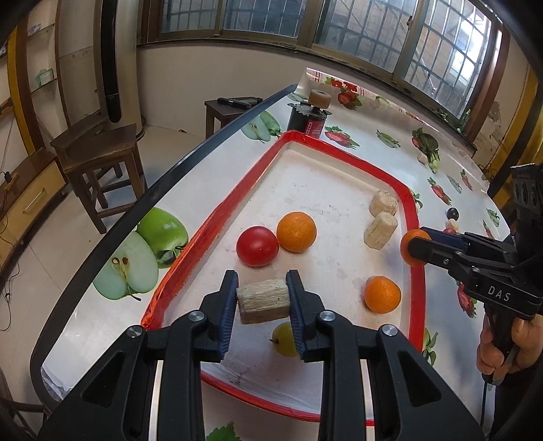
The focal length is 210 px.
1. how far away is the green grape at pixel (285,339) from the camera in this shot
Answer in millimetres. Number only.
117
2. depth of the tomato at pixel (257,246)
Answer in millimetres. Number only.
156
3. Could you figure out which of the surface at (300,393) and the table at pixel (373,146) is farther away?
table at pixel (373,146)
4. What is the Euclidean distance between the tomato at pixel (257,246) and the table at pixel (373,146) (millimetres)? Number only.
391
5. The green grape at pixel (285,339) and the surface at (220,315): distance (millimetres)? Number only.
61
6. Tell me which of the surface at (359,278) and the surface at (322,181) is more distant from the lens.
surface at (322,181)
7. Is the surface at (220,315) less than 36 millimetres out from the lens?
nope
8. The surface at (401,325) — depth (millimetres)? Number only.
151
